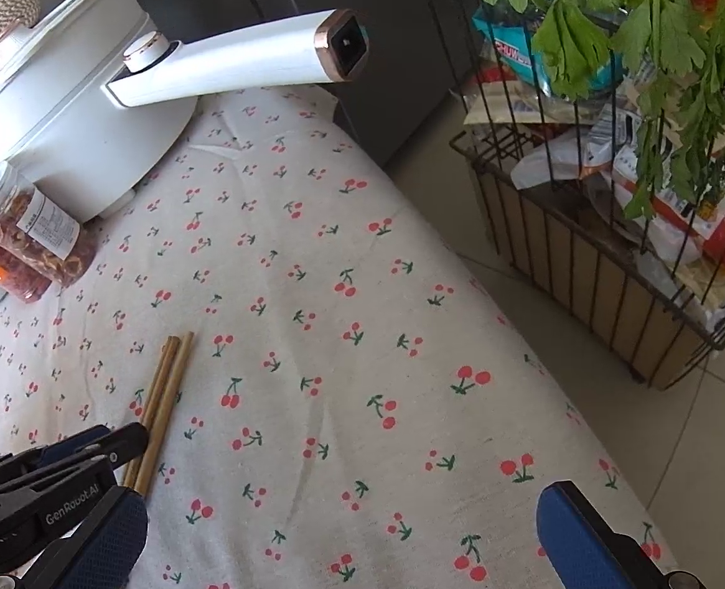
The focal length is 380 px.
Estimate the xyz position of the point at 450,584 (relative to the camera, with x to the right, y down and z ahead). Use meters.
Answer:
(0.036, 0.113, 0.152)

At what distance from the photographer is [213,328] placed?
27.1cm

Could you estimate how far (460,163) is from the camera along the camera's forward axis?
0.703m

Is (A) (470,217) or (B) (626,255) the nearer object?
(B) (626,255)

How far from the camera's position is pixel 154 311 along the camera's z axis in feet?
0.978

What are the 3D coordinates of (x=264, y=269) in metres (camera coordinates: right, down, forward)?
(-0.060, -0.016, 0.281)

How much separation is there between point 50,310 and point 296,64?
308 mm

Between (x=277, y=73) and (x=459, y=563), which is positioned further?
(x=277, y=73)

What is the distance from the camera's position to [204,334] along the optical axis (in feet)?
0.888

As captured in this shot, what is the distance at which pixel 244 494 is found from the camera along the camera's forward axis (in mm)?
205

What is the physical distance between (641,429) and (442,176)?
18.36 inches

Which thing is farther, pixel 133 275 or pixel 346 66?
pixel 133 275

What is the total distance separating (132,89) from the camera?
294 millimetres

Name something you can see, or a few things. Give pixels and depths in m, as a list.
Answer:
- white pot (56,129): 0.294 m

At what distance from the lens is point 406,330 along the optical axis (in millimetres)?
224

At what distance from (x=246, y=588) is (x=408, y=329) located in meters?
0.149

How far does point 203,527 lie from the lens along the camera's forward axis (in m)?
0.202

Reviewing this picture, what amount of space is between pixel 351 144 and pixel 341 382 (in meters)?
0.193
